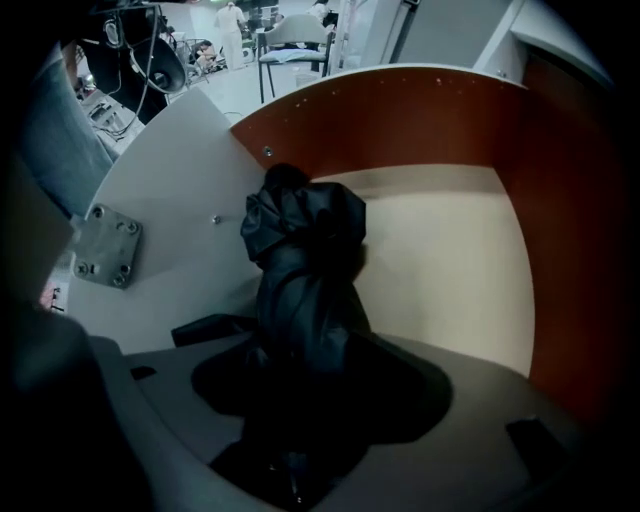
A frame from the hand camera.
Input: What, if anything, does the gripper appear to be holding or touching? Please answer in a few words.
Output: A bunched, shiny black fabric item.
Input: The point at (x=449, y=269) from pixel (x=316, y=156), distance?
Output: It comes to 16.4 centimetres.
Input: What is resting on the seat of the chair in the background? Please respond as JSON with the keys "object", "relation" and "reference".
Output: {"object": "light blue cloth-like item", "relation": "on", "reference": "chair seat"}
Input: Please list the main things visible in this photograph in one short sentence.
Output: The photograph shows a bunched black fabric item, reddish-brown and white panels around a pale surface, a metal plate with screws, a chair, and people in the background.
